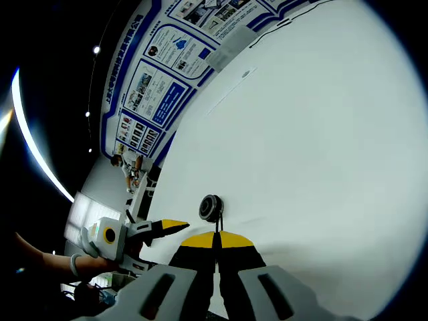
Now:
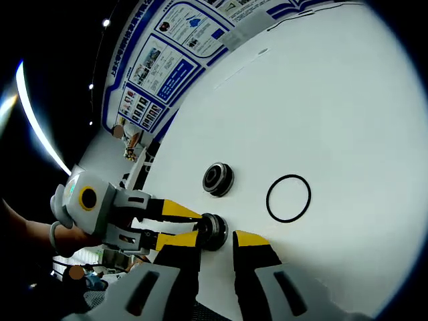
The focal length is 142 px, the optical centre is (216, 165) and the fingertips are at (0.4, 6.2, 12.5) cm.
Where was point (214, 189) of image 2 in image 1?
[208, 217]
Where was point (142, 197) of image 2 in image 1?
[147, 224]
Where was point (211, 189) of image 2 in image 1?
[206, 217]
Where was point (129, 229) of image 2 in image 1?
[139, 260]
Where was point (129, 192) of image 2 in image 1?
[136, 224]
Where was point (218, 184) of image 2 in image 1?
[211, 213]
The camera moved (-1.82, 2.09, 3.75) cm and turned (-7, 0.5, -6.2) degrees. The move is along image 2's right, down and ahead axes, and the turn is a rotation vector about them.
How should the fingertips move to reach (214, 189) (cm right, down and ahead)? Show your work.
Match in image 1: (208, 217)
Lens distortion: too large to triangulate
Depth ≈ 17.0 cm
Right of the camera = (x - centre x) · depth / focal length = (214 - 216) · 17.0 / 142 = -0.2 cm
Down from the camera = (y - centre y) · depth / focal length = (189 - 165) · 17.0 / 142 = 2.9 cm
Offset = (right, down, depth) - fingertips = (-0.2, 2.9, 17.0) - (0.4, 6.2, 12.5) = (-0.6, -3.3, 4.5) cm
Would the fingertips close on that exact spot? no
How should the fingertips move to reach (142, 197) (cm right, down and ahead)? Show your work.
Match in image 1: (147, 224)
Lens distortion: too large to triangulate
Depth ≈ 15.9 cm
Right of the camera ≈ -9.3 cm
Down from the camera ≈ 4.1 cm
Offset = (right, down, depth) - fingertips = (-9.3, 4.1, 15.9) - (0.4, 6.2, 12.5) = (-9.7, -2.1, 3.4) cm
Would the fingertips close on that exact spot? no
